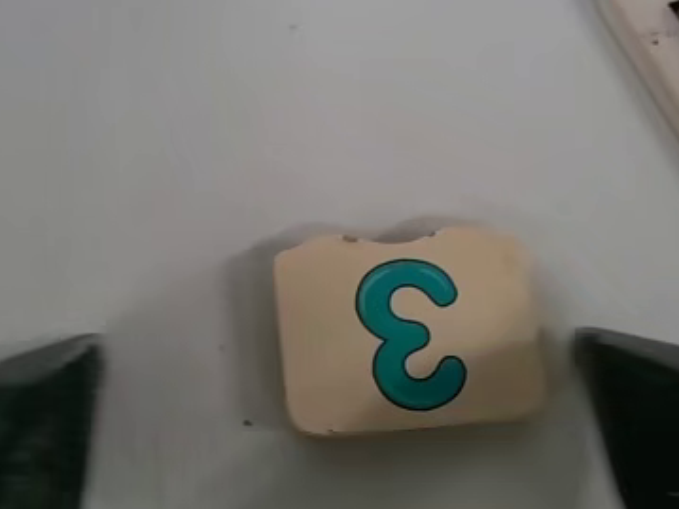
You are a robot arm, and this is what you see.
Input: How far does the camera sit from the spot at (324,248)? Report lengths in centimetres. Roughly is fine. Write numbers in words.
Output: Eleven centimetres.
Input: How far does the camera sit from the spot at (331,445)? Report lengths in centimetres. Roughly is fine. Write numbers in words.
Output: Ten centimetres.
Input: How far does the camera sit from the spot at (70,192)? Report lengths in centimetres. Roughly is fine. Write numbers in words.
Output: Eleven centimetres.
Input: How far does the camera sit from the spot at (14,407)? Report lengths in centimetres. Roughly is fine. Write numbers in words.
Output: Seven centimetres.
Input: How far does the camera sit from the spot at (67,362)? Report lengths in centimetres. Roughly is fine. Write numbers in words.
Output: Nine centimetres.
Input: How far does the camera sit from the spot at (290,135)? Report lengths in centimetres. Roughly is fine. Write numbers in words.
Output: Twelve centimetres.
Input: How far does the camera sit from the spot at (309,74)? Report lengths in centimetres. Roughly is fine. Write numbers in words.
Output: Twelve centimetres.
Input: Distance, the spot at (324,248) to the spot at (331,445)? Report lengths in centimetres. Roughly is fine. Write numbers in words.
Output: Three centimetres.
